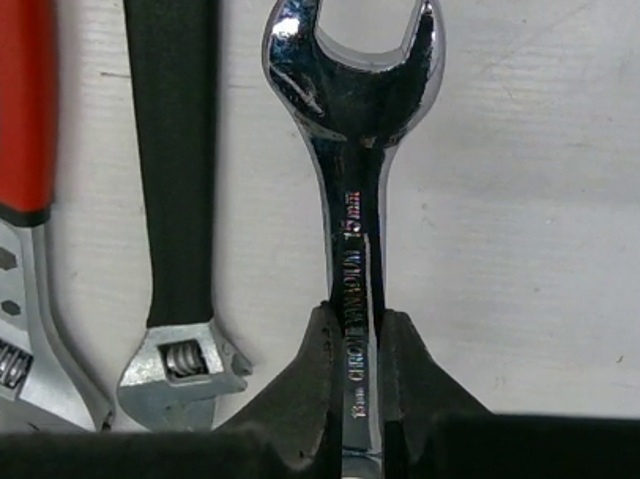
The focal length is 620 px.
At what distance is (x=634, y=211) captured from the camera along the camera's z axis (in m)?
0.18

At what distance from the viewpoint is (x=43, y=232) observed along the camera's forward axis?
20.1cm

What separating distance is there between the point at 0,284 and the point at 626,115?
0.658ft

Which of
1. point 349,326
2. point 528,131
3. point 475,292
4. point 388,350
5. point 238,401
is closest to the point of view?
point 388,350

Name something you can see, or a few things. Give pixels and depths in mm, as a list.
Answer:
- silver open-end wrench [350, 59]: 114 mm
- black-handled adjustable wrench [172, 115]: 173 mm

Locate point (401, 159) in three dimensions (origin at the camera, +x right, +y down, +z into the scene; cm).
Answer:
(2.4, -2.3, 17.8)

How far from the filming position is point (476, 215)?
184 mm

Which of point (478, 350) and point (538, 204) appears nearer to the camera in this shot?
point (538, 204)

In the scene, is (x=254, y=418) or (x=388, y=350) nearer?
(x=254, y=418)

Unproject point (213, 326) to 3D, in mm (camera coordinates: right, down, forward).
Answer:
(-36, 30, 214)

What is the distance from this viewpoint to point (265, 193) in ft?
0.62

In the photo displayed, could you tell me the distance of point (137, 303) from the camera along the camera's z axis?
221 mm

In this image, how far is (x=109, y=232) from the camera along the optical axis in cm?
20.5

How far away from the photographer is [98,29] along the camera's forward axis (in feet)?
0.55

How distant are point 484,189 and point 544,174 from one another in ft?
0.06

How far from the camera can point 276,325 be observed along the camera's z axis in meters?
0.22

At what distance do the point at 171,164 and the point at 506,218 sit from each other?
0.329 ft

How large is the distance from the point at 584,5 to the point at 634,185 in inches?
2.18
